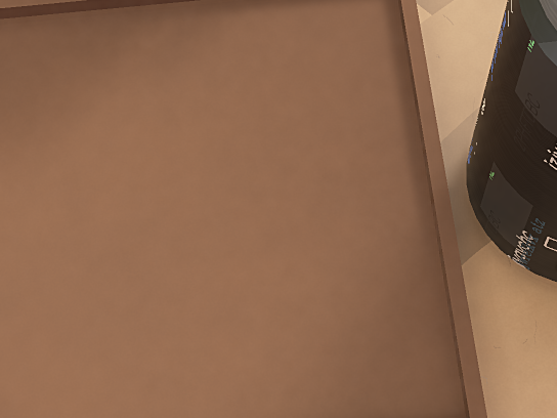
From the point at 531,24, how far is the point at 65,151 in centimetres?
20.8

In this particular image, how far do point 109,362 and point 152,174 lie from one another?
0.078m

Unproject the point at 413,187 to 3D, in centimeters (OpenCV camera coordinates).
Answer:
(5.2, -0.8, 48.1)

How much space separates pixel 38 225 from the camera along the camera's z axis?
0.477 m

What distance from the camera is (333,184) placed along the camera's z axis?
482 millimetres

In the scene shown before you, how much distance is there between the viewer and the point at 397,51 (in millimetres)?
508

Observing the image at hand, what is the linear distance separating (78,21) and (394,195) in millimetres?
153

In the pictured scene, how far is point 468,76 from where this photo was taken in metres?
0.505

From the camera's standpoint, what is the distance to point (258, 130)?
0.493 metres

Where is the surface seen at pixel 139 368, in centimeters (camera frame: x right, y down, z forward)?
(-5.1, 5.8, 45.1)

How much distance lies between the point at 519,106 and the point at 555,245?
0.068 metres

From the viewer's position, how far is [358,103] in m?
0.497

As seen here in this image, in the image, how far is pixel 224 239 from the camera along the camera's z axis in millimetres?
473

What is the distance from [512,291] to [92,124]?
0.177 meters

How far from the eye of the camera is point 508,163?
418 mm

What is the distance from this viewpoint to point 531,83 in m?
0.373

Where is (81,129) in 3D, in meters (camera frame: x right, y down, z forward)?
(-0.079, -0.032, 0.495)

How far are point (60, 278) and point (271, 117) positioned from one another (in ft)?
0.346
